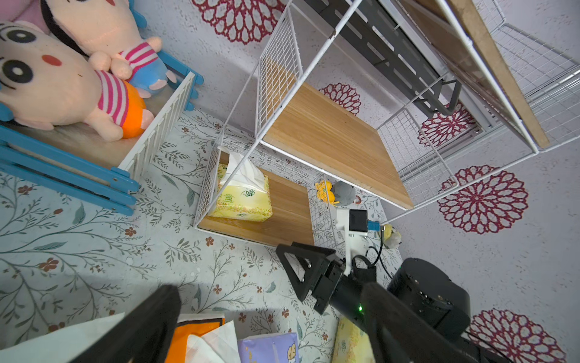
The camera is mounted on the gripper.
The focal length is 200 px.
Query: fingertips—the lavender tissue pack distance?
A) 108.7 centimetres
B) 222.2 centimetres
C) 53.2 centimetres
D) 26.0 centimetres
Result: D
